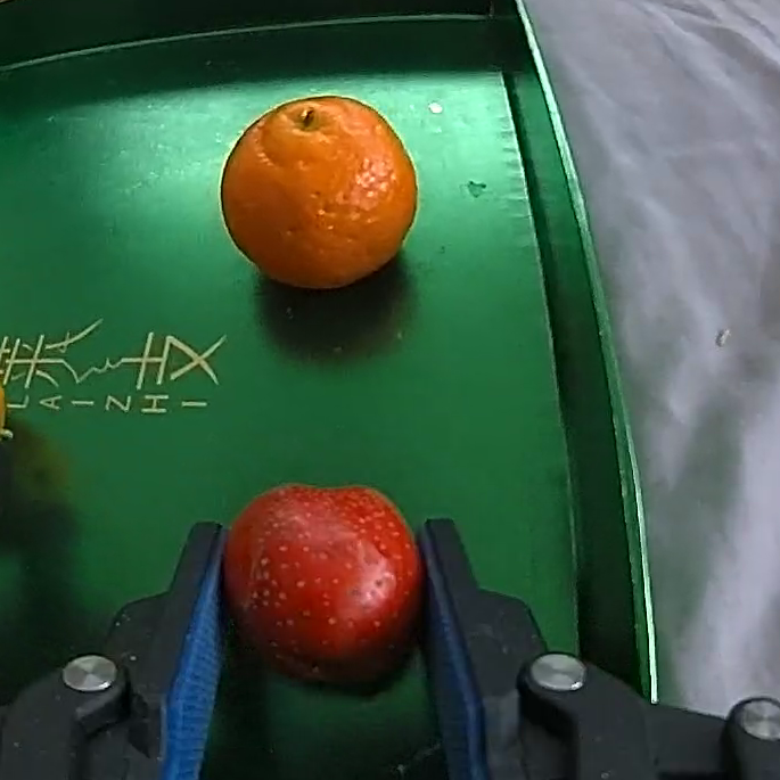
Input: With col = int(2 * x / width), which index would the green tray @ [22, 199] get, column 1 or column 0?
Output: Column 0
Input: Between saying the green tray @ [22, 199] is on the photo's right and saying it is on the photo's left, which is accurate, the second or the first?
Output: The second
